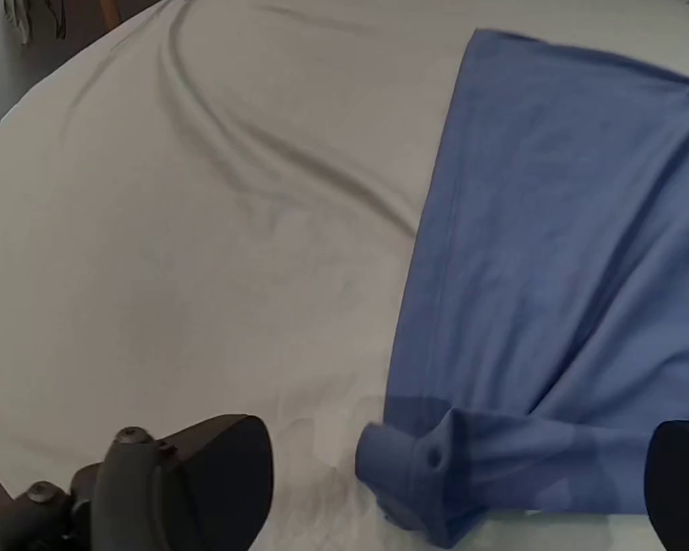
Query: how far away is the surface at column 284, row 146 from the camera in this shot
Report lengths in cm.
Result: 28 centimetres
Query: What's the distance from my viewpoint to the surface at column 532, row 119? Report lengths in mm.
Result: 270 millimetres
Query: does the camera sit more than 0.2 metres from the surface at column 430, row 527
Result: no
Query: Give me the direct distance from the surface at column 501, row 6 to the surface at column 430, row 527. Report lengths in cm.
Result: 65 centimetres
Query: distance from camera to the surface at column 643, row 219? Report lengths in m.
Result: 0.19 metres
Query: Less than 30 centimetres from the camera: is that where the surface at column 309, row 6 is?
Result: no
